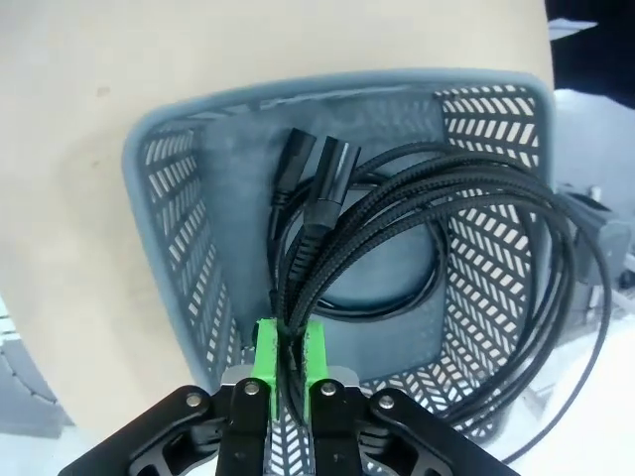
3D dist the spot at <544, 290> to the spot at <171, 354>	0.324 m
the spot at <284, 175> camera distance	0.262 m
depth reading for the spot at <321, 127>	0.265 m
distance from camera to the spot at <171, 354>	0.322 m
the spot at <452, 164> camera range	0.133 m
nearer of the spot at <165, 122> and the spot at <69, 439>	The spot at <165, 122>
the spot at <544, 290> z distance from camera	0.206 m
